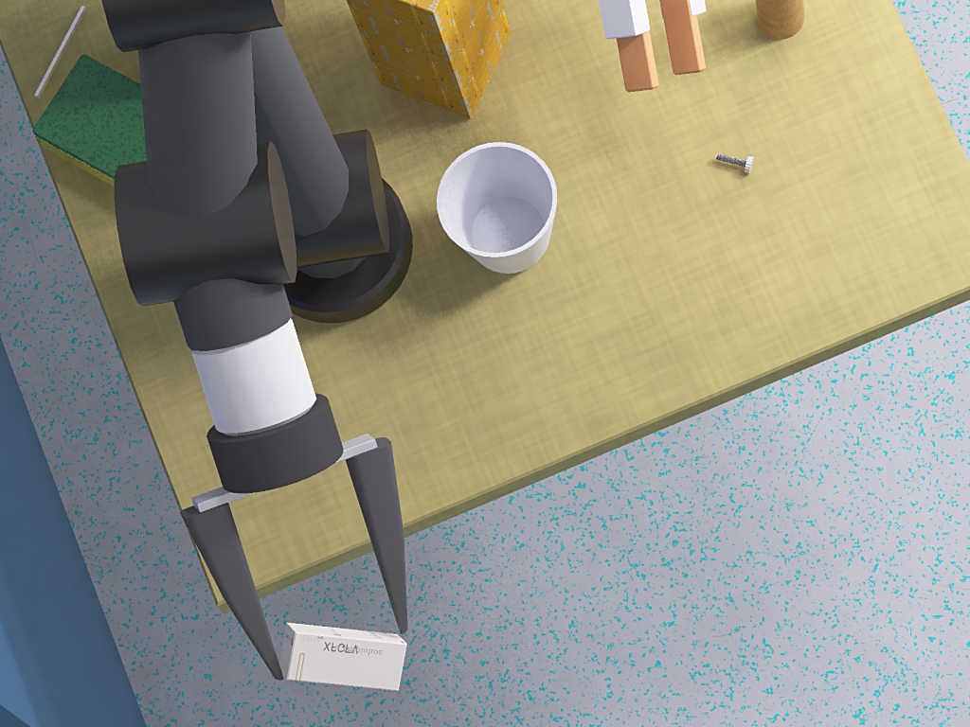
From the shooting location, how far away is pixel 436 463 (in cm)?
244.6

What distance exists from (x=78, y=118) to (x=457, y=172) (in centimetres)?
29.1

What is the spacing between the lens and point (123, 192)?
2073 millimetres

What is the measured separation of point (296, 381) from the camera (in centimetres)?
211.4

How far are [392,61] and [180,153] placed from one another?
0.449 meters

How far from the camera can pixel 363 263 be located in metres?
2.456

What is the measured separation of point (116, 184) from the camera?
6.822 ft

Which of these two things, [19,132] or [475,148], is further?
[19,132]

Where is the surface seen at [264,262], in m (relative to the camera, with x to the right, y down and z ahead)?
(-0.132, -0.060, 2.072)

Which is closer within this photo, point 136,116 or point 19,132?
point 136,116

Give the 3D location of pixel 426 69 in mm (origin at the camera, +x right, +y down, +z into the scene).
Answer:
(-41, -207, 2444)

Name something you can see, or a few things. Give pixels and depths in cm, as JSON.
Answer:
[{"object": "cup", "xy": [498, 205], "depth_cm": 248.9}]

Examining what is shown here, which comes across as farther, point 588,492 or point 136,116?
point 588,492

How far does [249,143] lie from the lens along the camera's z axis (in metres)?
2.053

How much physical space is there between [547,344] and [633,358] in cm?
6.2

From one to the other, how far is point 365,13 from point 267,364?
14.74 inches

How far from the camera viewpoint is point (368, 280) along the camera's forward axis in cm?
245.2

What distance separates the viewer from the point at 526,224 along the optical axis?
248.3 cm
